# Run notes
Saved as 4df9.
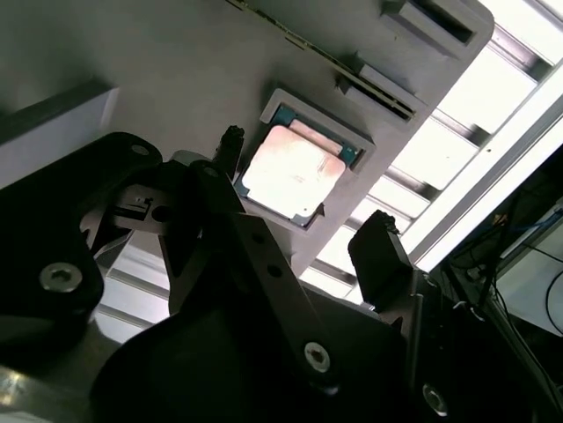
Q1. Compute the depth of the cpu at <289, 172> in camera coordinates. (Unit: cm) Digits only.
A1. 17.7

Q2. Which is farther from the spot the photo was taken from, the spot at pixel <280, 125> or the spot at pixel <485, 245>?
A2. spot at pixel <485, 245>

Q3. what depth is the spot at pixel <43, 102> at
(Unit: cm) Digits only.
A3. 13.4

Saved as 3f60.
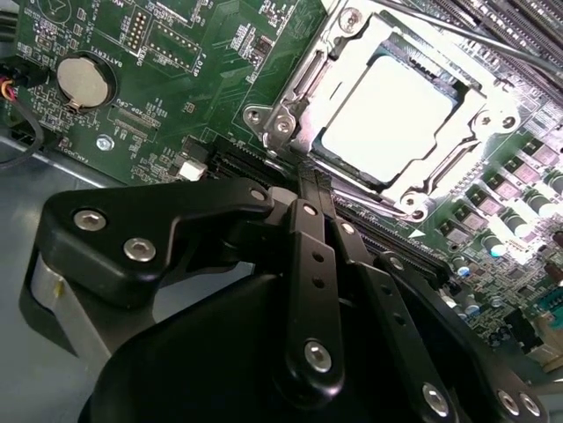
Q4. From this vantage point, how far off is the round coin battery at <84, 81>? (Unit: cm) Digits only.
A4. 13.9

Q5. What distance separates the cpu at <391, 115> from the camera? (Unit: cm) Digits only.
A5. 14.1

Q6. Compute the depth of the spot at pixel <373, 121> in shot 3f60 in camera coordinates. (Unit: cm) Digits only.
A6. 14.2

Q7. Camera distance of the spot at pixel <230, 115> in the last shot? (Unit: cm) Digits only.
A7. 15.1

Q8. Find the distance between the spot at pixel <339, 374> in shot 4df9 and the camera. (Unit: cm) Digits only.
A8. 6.3

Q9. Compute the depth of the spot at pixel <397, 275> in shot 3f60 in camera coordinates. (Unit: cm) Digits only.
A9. 10.9

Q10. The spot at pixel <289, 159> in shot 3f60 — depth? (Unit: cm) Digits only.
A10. 15.8

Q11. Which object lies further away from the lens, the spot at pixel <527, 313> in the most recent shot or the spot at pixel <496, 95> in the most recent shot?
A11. spot at pixel <527, 313> in the most recent shot

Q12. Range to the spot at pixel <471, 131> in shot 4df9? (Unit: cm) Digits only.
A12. 18.7

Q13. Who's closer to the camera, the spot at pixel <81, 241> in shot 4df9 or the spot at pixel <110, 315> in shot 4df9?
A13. spot at pixel <81, 241> in shot 4df9

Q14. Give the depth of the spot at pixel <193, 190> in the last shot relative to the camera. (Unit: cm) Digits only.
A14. 9.9

